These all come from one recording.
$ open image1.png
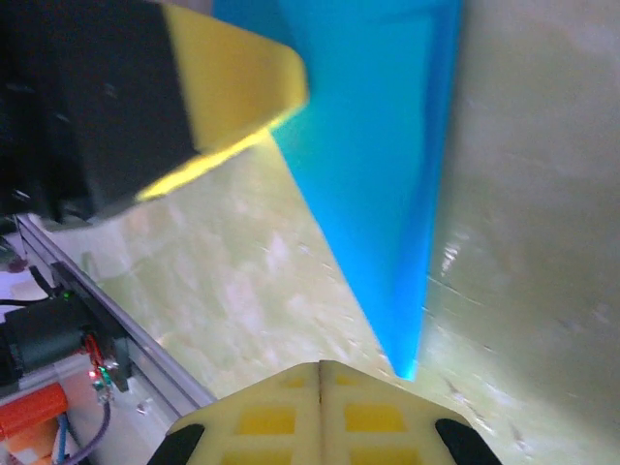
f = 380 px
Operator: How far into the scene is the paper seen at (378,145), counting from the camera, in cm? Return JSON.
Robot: {"estimate_cm": 10.6}
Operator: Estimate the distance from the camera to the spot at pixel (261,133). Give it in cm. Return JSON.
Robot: {"estimate_cm": 12.0}
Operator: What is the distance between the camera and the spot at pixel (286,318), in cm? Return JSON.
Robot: {"estimate_cm": 15.6}
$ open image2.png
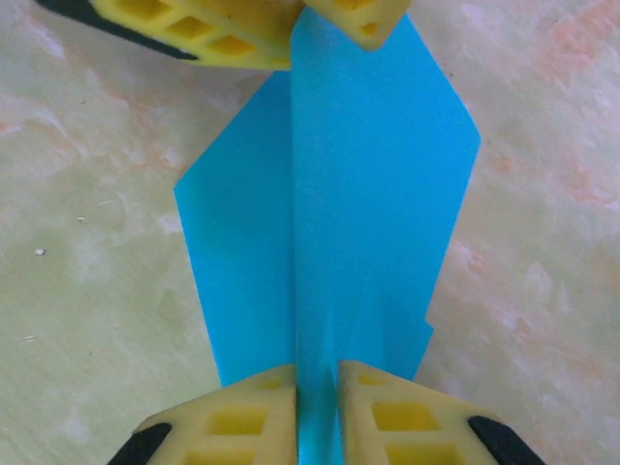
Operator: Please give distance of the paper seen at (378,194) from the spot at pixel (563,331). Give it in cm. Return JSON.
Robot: {"estimate_cm": 9.5}
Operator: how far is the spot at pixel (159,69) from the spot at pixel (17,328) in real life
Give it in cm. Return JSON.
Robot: {"estimate_cm": 10.0}
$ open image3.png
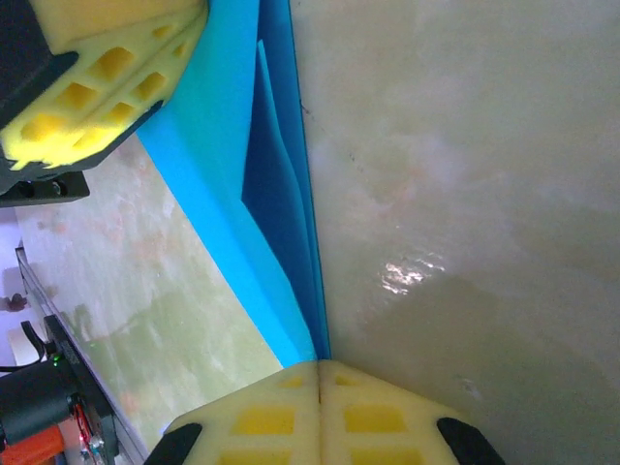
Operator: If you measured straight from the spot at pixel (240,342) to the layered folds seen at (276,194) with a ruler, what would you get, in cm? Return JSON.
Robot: {"estimate_cm": 5.8}
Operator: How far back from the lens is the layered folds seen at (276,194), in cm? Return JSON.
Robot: {"estimate_cm": 9.1}
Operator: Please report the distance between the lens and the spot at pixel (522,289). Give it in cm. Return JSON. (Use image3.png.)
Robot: {"estimate_cm": 5.7}
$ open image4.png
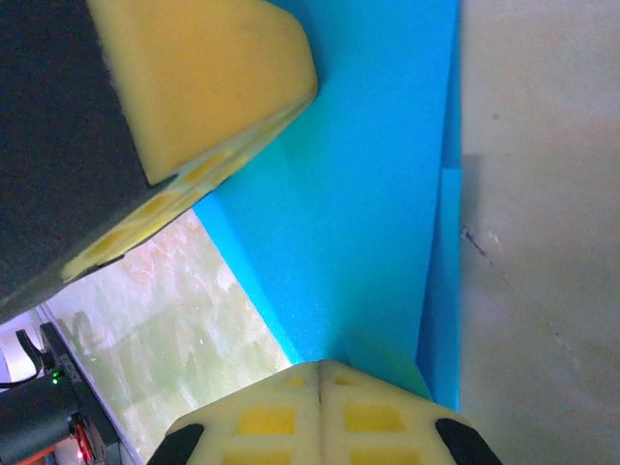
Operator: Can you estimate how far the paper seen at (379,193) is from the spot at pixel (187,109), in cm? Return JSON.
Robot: {"estimate_cm": 3.7}
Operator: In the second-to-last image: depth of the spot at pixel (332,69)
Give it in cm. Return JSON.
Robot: {"estimate_cm": 7.4}
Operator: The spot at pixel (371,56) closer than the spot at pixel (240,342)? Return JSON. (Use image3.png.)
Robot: {"estimate": true}
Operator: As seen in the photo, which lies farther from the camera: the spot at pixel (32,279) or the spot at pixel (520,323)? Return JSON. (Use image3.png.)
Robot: {"estimate": "spot at pixel (32,279)"}
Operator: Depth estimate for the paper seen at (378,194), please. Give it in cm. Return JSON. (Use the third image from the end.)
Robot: {"estimate_cm": 14.5}
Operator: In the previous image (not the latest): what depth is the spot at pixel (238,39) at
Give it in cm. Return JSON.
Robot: {"estimate_cm": 8.6}
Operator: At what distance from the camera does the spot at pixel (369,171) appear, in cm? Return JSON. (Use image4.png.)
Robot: {"estimate_cm": 7.3}
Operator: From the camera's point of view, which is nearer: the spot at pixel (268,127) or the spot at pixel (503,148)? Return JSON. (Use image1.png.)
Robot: {"estimate": "spot at pixel (503,148)"}
